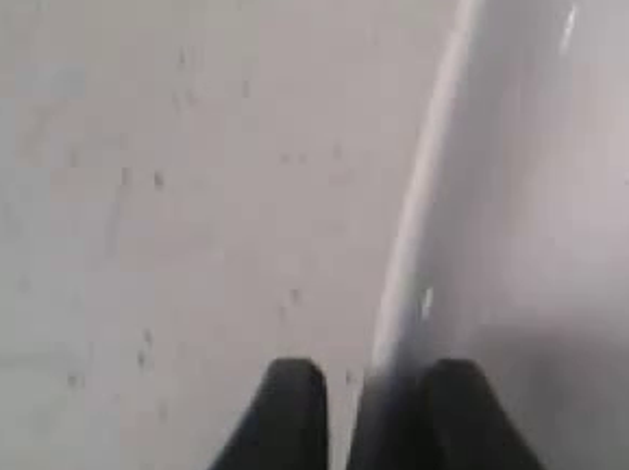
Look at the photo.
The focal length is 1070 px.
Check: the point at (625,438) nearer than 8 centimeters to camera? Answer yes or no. No.
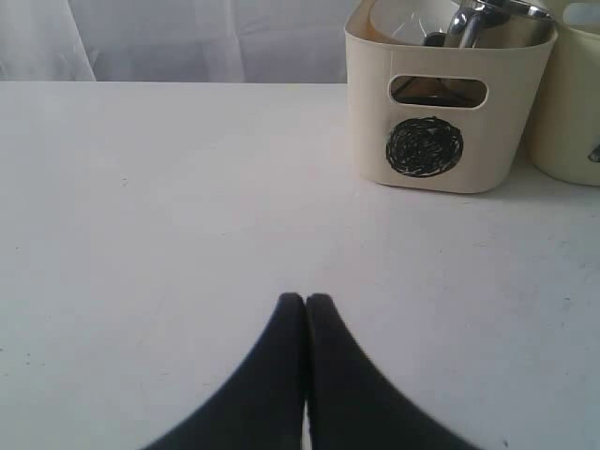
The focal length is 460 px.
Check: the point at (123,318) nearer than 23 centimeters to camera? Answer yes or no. No.
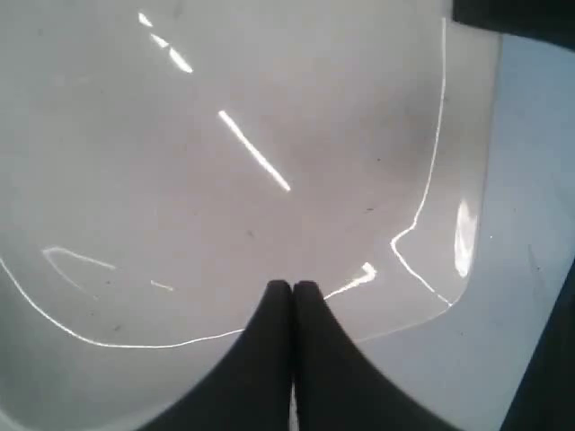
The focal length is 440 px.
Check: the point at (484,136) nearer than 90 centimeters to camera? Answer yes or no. Yes.
